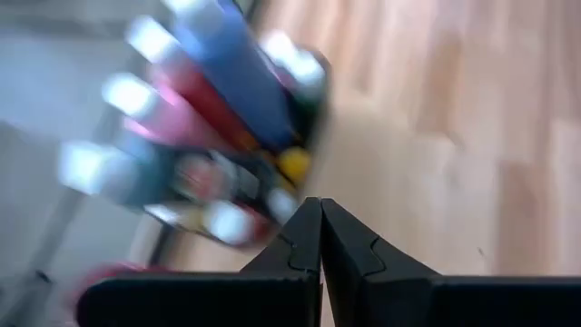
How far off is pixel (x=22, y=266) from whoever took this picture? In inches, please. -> 57 inches
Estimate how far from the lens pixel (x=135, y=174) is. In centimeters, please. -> 18 centimeters
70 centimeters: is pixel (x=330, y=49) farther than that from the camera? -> no
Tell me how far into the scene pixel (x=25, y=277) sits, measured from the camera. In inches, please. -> 56 inches
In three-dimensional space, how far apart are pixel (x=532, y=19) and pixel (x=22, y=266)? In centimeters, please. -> 208 centimeters
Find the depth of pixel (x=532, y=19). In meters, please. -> 0.32 meters
